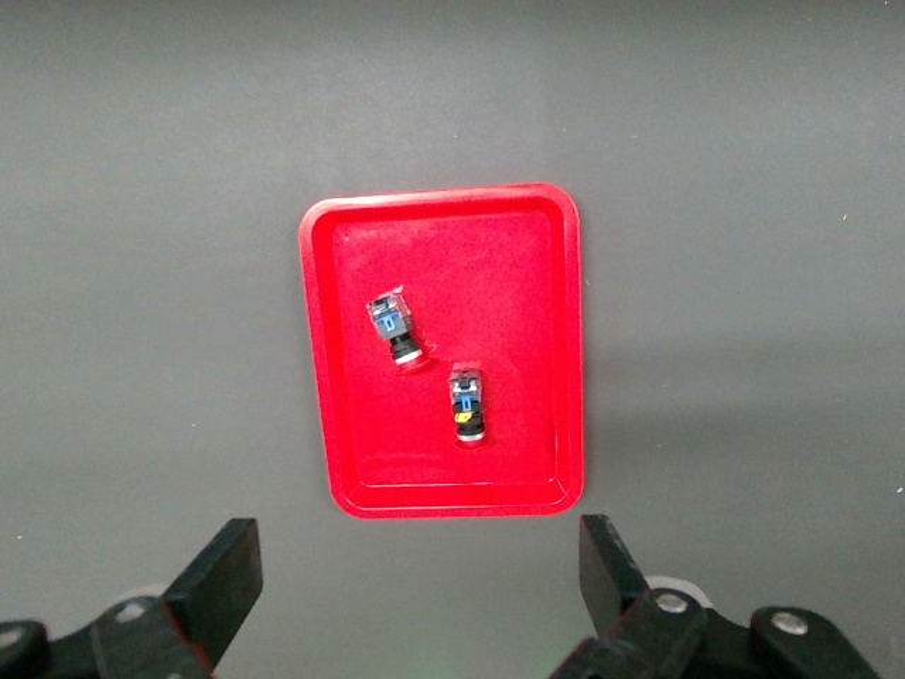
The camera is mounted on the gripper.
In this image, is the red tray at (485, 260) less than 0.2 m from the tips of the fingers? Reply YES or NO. NO.
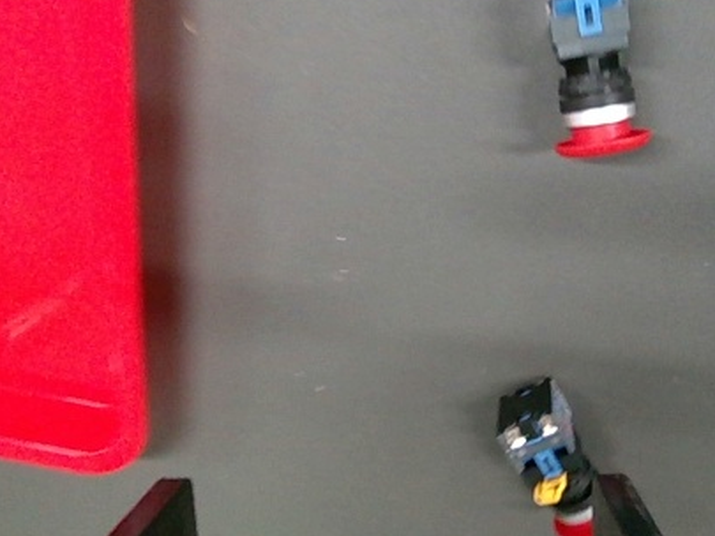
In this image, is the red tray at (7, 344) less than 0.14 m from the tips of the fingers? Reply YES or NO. NO.
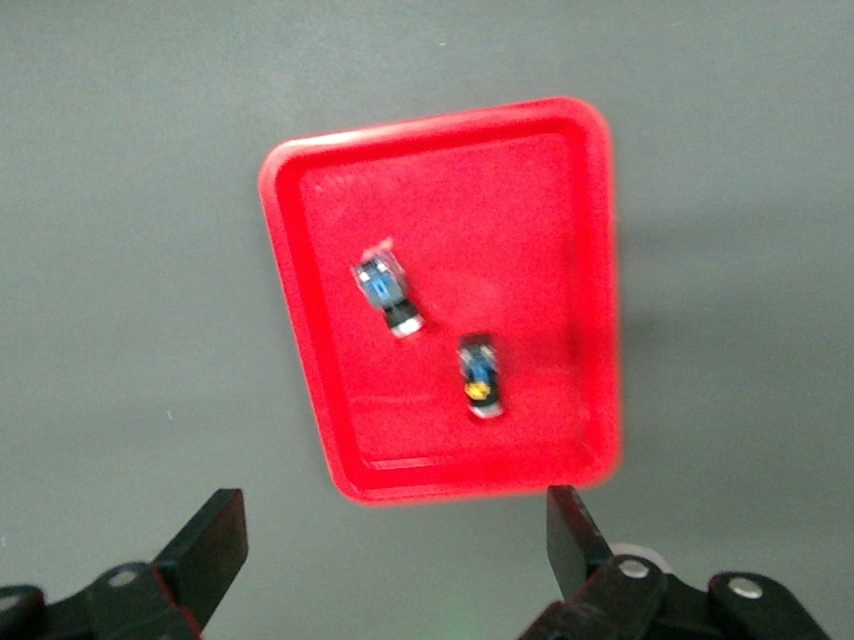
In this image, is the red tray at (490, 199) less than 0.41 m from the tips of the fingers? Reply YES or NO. YES.
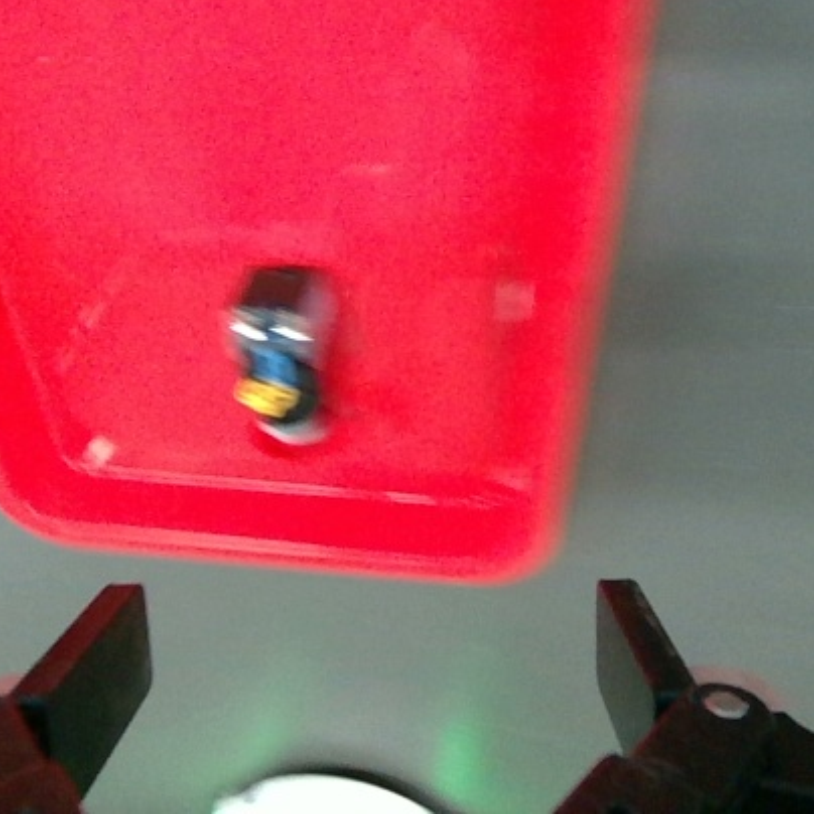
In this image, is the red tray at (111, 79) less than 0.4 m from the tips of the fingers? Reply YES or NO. YES.
